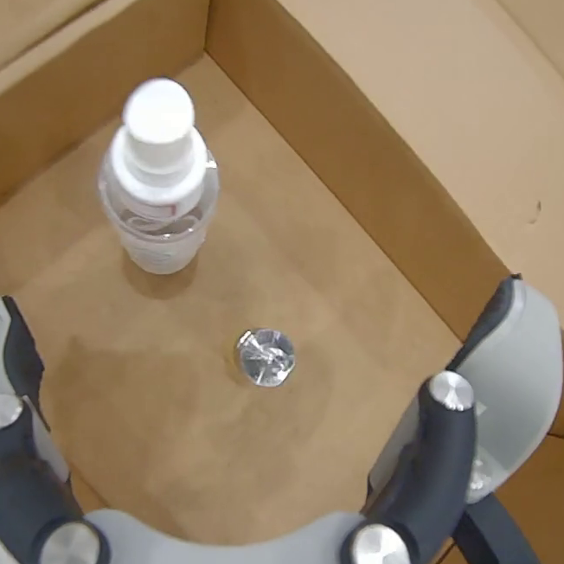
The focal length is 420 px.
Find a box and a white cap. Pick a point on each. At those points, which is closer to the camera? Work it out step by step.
Box: at (420, 118), depth ≈ 19.1 cm
White cap: at (159, 115), depth ≈ 8.9 cm
Compare the depths: 8.9 < 19.1
Closer: white cap
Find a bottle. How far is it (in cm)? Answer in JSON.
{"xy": [159, 175], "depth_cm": 10.5}
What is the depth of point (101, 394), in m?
0.208
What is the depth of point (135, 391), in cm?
21.1
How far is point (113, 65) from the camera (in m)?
0.193
